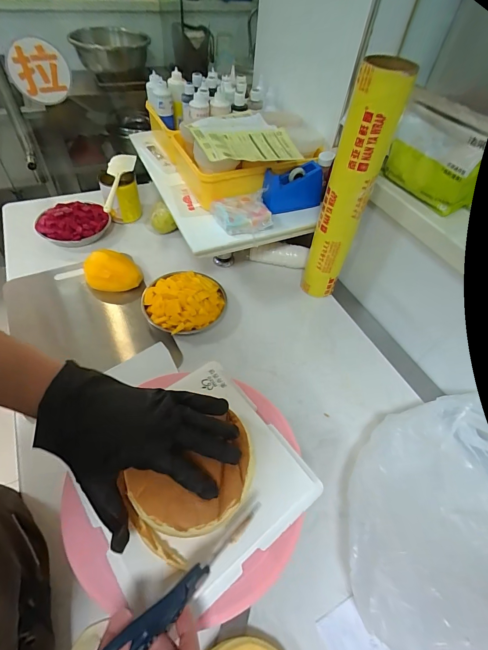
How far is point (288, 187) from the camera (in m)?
0.736
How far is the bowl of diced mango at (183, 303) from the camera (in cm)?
74.2
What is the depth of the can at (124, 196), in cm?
93.6
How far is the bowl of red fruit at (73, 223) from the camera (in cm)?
89.1
